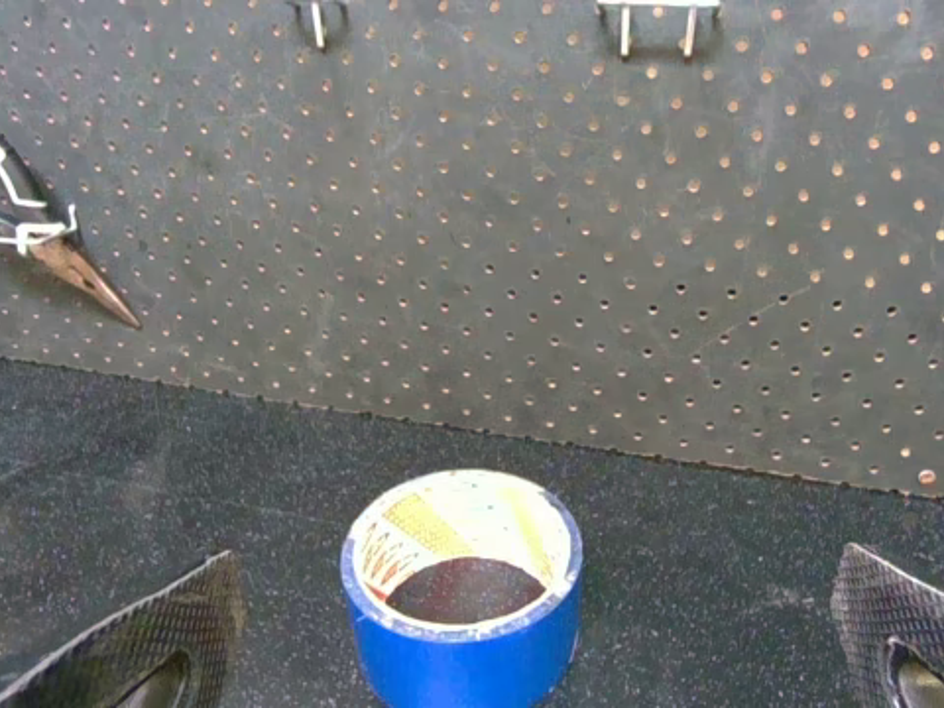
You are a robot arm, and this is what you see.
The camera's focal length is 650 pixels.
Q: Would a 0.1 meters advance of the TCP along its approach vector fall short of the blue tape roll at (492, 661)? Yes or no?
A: No.
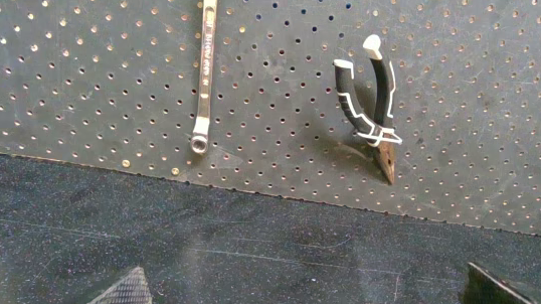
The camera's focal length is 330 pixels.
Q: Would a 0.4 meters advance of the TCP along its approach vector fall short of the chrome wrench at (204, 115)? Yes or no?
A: No.
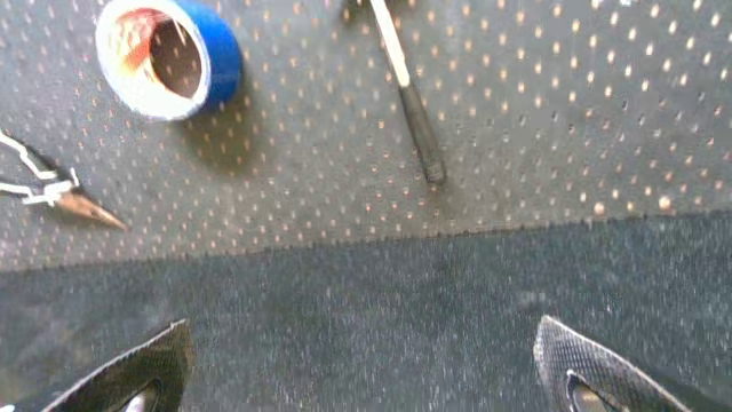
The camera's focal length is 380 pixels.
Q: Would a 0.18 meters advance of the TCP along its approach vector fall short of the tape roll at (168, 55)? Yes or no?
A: Yes.
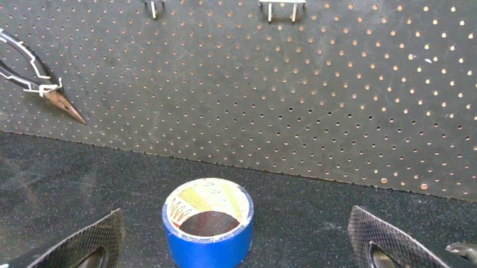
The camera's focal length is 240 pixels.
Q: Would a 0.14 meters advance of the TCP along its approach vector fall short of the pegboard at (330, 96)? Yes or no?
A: Yes.
